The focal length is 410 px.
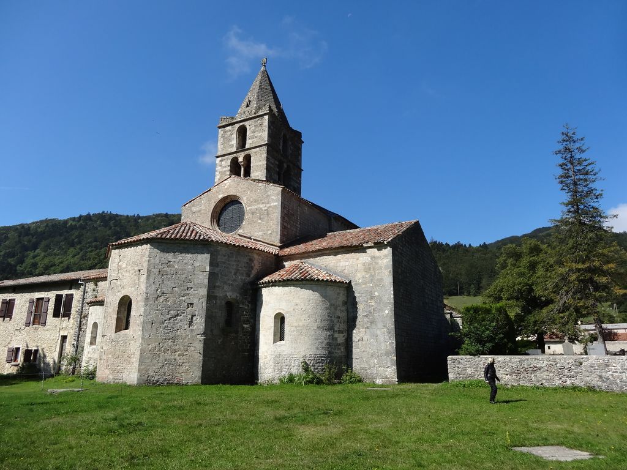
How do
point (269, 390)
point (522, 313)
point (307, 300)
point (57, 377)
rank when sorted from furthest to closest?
point (522, 313) > point (57, 377) > point (307, 300) > point (269, 390)

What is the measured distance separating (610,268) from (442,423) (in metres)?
17.6

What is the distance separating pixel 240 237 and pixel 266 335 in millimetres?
6484

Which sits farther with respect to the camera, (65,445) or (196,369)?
(196,369)

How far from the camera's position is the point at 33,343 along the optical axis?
85.5 ft

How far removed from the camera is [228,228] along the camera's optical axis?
23.5 meters

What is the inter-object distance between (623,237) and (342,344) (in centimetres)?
8553

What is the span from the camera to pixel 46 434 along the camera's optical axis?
7758 millimetres

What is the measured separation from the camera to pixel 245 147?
25938mm

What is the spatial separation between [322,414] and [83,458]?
526 centimetres

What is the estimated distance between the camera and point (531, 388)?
1384 cm

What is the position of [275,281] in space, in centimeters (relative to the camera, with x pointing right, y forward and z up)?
(-158, 1714, -196)

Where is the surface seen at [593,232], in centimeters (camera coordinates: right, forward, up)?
(1493, 2188, 15)

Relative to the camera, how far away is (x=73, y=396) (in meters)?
12.6

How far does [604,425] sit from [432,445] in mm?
4259

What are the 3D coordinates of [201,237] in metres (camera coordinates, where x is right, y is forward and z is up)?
(-4.64, 17.02, -0.09)

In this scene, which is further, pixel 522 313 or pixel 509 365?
pixel 522 313

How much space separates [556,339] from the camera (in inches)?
1603

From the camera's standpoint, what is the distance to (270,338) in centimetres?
1692

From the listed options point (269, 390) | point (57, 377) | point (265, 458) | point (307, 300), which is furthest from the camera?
point (57, 377)

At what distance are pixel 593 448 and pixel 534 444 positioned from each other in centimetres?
88

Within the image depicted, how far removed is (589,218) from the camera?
73.3 feet
